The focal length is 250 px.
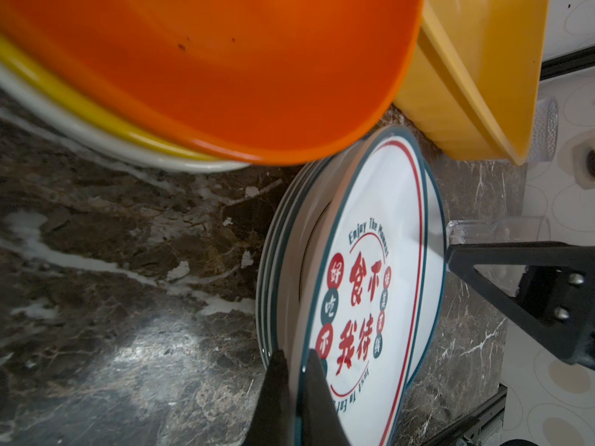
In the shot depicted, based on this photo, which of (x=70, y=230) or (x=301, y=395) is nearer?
(x=301, y=395)

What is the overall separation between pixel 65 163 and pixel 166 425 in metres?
0.130

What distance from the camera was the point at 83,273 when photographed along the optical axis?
0.348 feet

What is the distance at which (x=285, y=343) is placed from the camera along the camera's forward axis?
10.2cm

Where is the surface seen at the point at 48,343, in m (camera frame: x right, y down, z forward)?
(-0.103, 0.046, 0.100)

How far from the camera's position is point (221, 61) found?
83 mm

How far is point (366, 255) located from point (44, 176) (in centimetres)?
16.0

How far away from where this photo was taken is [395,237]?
0.182 m

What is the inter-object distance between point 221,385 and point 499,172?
54.4 cm

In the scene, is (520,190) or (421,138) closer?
(421,138)

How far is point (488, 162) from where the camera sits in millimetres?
420

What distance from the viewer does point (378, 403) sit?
0.189 m

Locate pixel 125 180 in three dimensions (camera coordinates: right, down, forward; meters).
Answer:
(-0.079, -0.018, 0.113)

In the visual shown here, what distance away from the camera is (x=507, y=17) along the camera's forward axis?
31.8 cm

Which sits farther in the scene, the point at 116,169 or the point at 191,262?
the point at 191,262

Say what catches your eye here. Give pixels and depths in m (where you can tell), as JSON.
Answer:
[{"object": "clear cup", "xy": [498, 232]}, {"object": "top plate", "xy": [375, 270], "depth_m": 0.169}]

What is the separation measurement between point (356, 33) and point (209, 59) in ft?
0.161

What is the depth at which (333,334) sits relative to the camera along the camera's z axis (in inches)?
5.41
